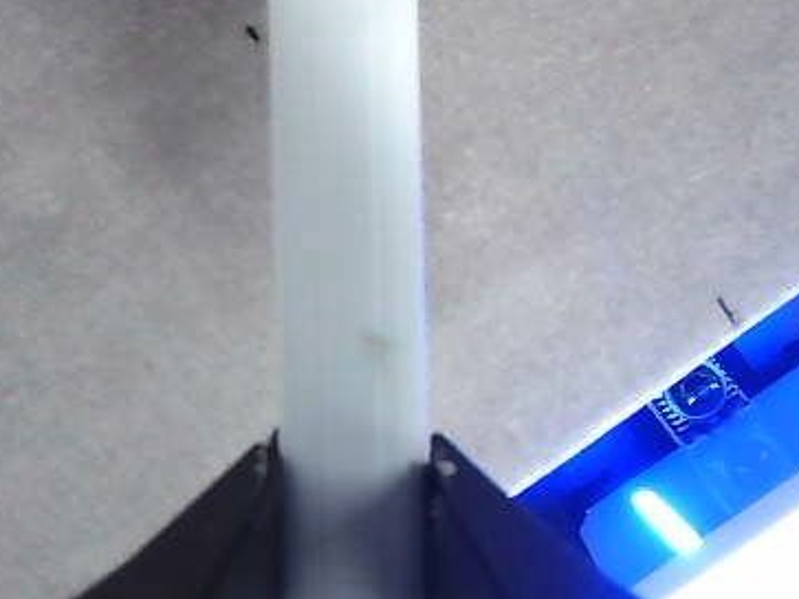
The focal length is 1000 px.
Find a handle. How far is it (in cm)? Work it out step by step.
Location: (342, 179)
Endpoints: (275, 267), (423, 264)
Span in pixels = sqrt((423 - 275)^2 + (267 - 264)^2) = 148 px
Physical span ≈ 1.7 cm
Depth = focal length * physical span / span in pixels = 1000 * 1.7 / 148 = 11.5 cm
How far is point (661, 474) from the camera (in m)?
0.859
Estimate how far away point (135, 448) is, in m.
0.287
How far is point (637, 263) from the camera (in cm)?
28.6
